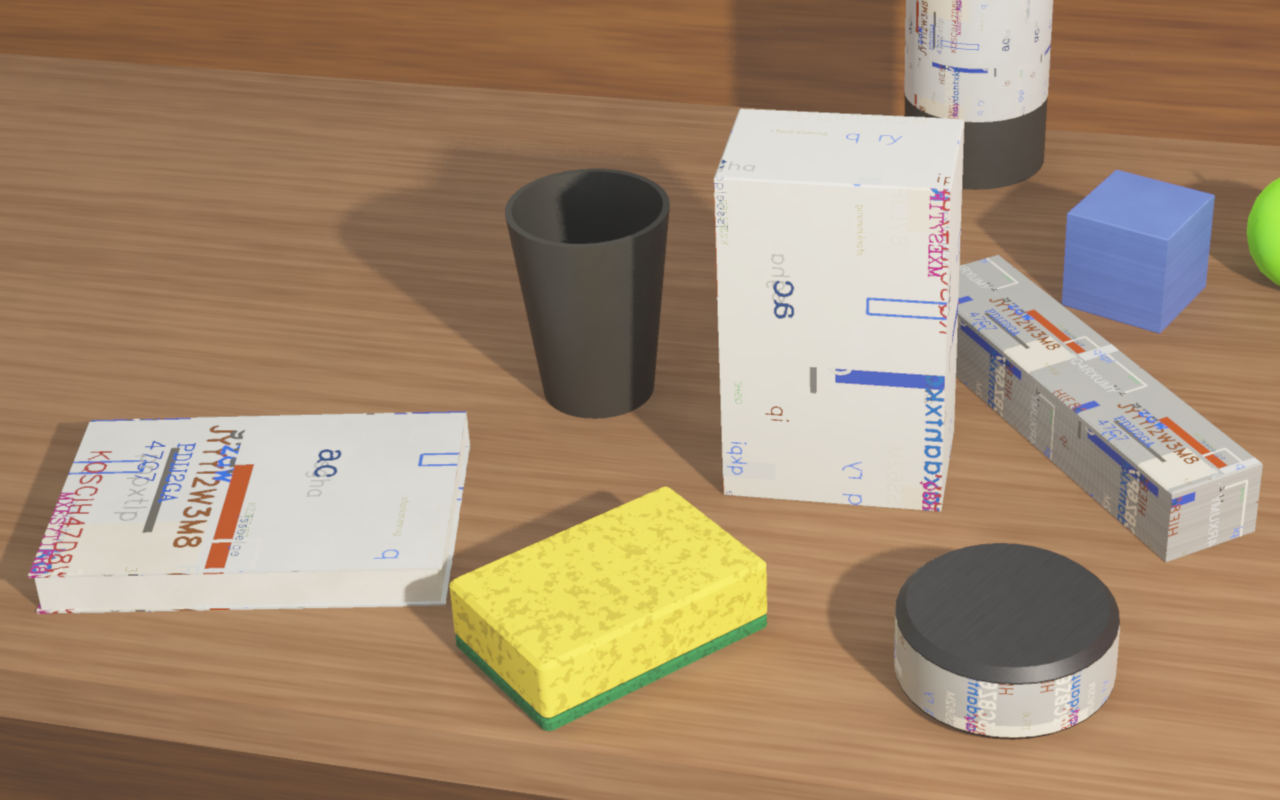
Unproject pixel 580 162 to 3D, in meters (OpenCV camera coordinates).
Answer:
(-0.033, -0.131, 1.300)

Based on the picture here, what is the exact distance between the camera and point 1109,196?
3.714 feet

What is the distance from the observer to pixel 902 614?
35.42 inches

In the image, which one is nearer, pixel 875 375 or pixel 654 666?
pixel 654 666

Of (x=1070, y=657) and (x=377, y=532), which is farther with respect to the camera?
(x=377, y=532)

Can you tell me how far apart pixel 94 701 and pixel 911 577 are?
331 millimetres

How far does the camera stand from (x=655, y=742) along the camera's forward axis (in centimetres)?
89.4

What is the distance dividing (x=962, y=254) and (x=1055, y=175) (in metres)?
0.100

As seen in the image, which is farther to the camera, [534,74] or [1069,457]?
[534,74]

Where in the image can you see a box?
(1101, 415)

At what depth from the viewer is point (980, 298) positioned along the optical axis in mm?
1089

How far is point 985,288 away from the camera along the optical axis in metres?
1.096

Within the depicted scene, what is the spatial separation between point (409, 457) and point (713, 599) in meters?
0.176

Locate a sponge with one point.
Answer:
(608,607)

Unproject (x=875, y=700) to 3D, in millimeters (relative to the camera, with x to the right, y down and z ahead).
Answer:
(91, 116, 909)

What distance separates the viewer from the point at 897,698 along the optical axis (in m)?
0.909

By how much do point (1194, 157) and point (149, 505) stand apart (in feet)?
1.968

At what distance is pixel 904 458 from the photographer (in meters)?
0.998

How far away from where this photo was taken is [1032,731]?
2.885 feet
